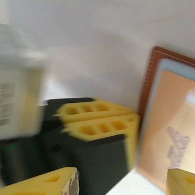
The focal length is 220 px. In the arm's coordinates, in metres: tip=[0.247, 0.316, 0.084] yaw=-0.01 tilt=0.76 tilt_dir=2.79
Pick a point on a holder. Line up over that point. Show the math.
Holder: at (148, 78)
Going straight down, the gripper lands at: (190, 133)
Gap right in the image ≈ -0.039 m
Gap up in the image ≈ 0.031 m
Image right, in the arm's axes = (cos(yaw), sin(yaw)) = (cos(-0.01), sin(-0.01)) = (1.000, -0.010)
Image up, in the arm's axes = (-sin(yaw), cos(yaw)) = (0.010, 1.000)
Move = gap right × image right + gap up × image up = -0.039 × (1.000, -0.010) + 0.031 × (0.010, 1.000) = (-0.039, 0.031) m
Goal = tip + move = (0.247, 0.316) + (-0.039, 0.031) = (0.208, 0.347) m
Distance to move = √((-0.039)² + 0.031²) = 0.050 m
Lined up to begin with (within 0.02 m)? 0.050 ≥ 0.02, so no
